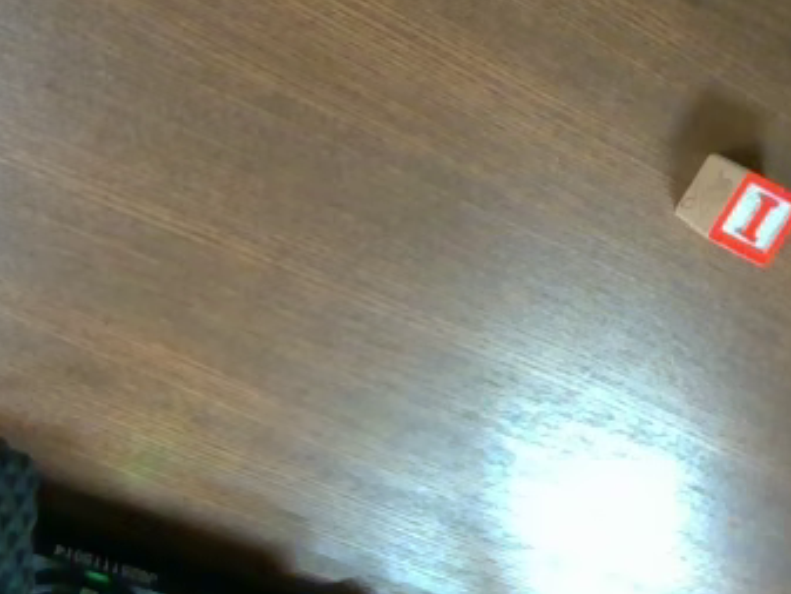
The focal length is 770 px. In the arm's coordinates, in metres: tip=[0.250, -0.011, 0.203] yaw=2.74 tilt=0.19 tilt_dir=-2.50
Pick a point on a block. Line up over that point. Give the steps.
Block: at (740, 207)
Where the gripper would land: (355, 136)
Offset right in the picture: about 0.147 m
Offset up in the picture: about -0.023 m
Picture right, in the arm's axes = (cos(yaw), sin(yaw)) = (cos(2.74), sin(2.74)) = (-0.920, 0.391)
Picture up, in the arm's axes = (-sin(yaw), cos(yaw)) = (-0.391, -0.920)
Move = offset right * picture right + offset up * picture up = 0.147 * (-0.920, 0.391) + (-0.023) * (-0.391, -0.920) = (-0.126, 0.079) m
New position = tip + move = (0.250, -0.011) + (-0.126, 0.079) = (0.124, 0.068) m
Distance to move = sqrt((-0.126)^2 + 0.079^2) = 0.149 m
Lined up before moving (within 0.02 m)? 0.149 >= 0.02, so no
